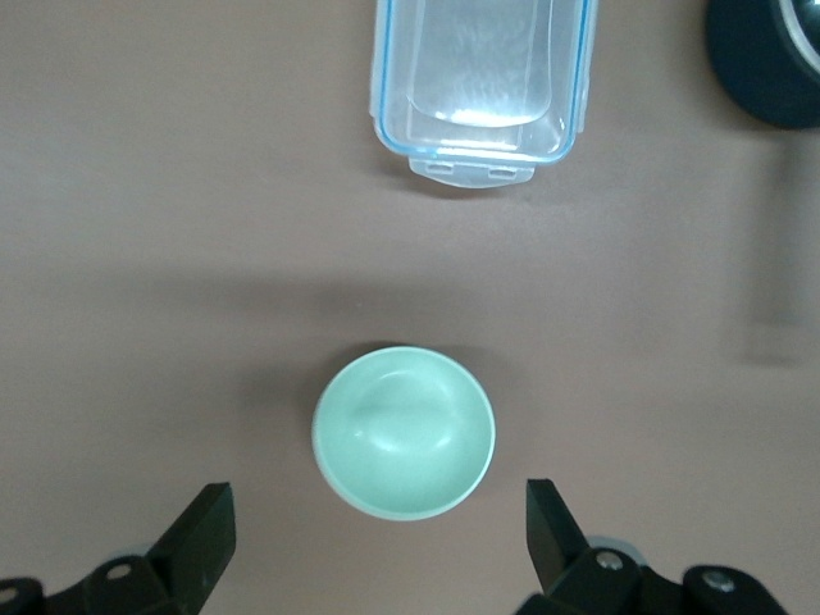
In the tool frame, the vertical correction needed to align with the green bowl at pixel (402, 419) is 0.06 m down.
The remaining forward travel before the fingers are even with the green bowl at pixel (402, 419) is 0.24 m.
